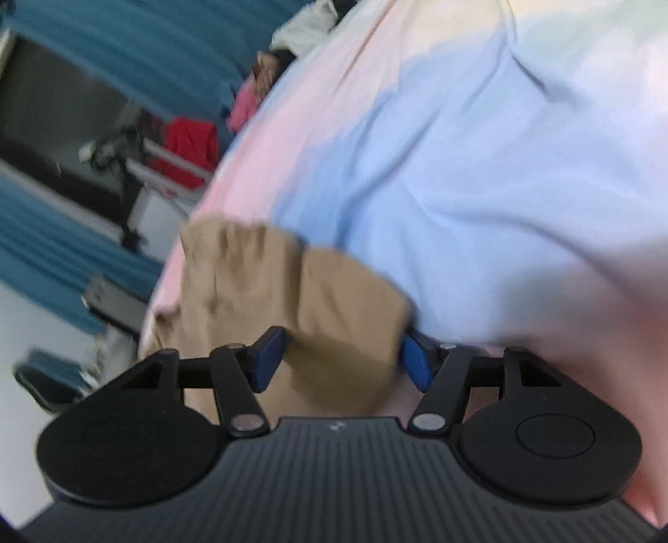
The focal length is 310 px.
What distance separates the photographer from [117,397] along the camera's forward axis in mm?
55

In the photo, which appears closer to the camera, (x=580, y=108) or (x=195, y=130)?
(x=580, y=108)

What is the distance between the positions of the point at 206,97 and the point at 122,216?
36.76 inches

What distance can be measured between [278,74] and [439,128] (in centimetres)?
105.1

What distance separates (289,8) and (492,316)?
5.522ft

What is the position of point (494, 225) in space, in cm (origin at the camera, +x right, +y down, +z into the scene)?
(6.9, -1.5, 12.5)

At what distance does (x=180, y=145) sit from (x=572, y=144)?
4.395 feet

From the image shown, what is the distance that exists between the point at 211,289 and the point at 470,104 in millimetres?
243

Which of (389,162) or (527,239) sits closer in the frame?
(527,239)

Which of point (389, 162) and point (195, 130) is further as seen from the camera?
point (195, 130)

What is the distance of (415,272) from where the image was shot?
14.9cm

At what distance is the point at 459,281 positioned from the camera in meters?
0.13

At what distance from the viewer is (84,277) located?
4.780 ft

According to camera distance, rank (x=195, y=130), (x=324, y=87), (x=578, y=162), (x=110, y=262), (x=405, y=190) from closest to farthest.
(x=578, y=162), (x=405, y=190), (x=324, y=87), (x=195, y=130), (x=110, y=262)

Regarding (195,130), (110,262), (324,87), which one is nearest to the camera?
(324,87)

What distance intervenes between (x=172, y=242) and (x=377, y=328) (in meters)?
1.85

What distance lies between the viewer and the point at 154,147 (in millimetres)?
1053

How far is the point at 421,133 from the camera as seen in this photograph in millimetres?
191

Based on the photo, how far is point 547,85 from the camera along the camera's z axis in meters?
0.12

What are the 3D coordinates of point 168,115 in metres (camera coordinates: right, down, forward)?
(-0.847, -0.713, 1.244)

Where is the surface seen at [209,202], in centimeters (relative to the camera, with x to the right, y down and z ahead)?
(-21.8, -9.6, 48.4)

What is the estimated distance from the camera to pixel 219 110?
4.340ft

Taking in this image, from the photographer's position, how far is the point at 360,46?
31.1cm
